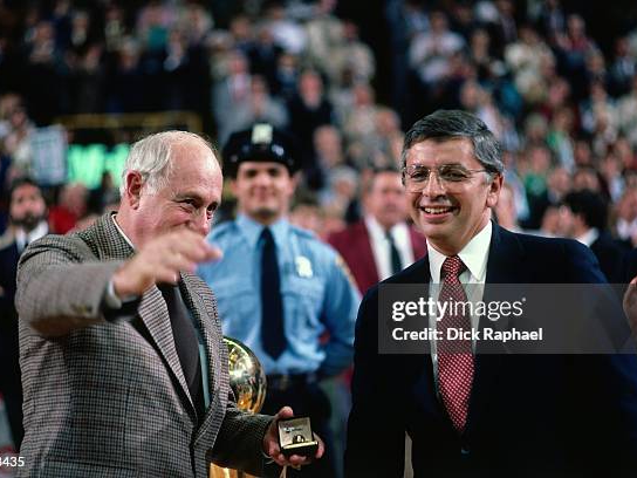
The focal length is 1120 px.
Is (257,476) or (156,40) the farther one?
(156,40)

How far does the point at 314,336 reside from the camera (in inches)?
229

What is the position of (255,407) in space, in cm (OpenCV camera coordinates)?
(-24, 63, 419)

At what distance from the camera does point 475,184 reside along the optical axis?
3608mm

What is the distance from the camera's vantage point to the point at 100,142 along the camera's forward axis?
48.2ft

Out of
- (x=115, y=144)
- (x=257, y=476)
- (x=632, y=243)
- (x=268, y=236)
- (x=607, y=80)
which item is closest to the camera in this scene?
(x=257, y=476)

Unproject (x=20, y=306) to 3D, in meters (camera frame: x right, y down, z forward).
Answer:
(-0.79, 0.18, 2.95)

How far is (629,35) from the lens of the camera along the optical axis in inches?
740

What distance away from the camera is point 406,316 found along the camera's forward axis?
11.9 ft

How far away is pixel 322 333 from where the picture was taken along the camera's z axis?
5953 mm

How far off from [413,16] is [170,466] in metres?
15.2

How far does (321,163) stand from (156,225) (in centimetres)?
1114

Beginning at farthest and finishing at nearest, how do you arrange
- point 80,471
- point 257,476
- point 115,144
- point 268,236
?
1. point 115,144
2. point 268,236
3. point 257,476
4. point 80,471

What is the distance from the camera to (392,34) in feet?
59.7

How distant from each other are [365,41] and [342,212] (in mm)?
7265

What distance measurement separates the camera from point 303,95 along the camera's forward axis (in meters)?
15.1

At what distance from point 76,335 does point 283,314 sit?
103 inches

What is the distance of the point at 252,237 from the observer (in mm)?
5842

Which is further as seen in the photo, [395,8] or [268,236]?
[395,8]

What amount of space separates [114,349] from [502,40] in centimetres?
1557

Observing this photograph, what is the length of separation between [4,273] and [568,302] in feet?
14.9

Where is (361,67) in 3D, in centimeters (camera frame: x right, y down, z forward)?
(64, -258, 1680)

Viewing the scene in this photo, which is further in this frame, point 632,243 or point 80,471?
point 632,243
